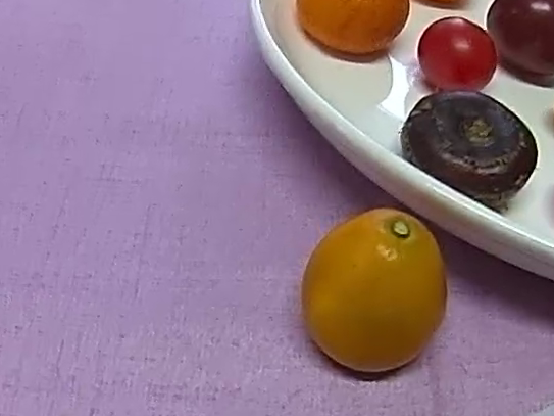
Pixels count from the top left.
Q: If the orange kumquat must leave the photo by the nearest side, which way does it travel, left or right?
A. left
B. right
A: B
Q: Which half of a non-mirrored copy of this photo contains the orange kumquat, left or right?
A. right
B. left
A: A
